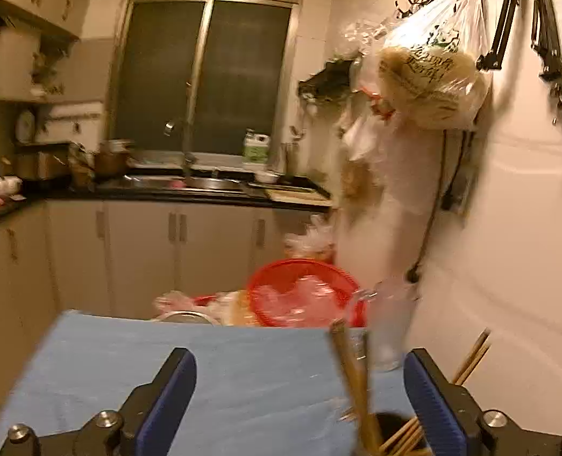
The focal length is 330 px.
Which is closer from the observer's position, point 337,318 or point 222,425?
point 222,425

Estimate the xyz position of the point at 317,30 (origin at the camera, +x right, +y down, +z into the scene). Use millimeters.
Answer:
(213, -1274, 1832)

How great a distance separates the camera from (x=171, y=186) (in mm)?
1569

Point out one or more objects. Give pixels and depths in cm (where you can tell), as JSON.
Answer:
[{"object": "blue-covered table", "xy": [201, 381]}, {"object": "clear glass jar", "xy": [391, 327]}, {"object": "red basket", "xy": [303, 292], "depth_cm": 88.3}, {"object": "filled plastic bag", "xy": [432, 75], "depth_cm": 52.1}]

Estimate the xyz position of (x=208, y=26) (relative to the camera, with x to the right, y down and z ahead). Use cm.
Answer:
(-47.1, -130.9, 180.9)

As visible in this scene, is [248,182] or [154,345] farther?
[248,182]

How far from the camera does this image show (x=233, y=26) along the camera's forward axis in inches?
72.22

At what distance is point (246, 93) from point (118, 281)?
1.351 meters

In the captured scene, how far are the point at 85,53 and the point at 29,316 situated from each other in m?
1.573

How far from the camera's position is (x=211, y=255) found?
5.089ft

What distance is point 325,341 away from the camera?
0.609 meters

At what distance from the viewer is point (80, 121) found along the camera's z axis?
174.3cm

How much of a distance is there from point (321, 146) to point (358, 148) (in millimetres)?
722

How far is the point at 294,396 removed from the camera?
1.490 feet

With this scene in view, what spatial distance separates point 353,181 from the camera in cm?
114.2

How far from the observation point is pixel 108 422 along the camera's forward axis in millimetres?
68

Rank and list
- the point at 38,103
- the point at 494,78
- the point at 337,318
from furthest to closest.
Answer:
1. the point at 38,103
2. the point at 337,318
3. the point at 494,78

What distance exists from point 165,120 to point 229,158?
19.16 inches
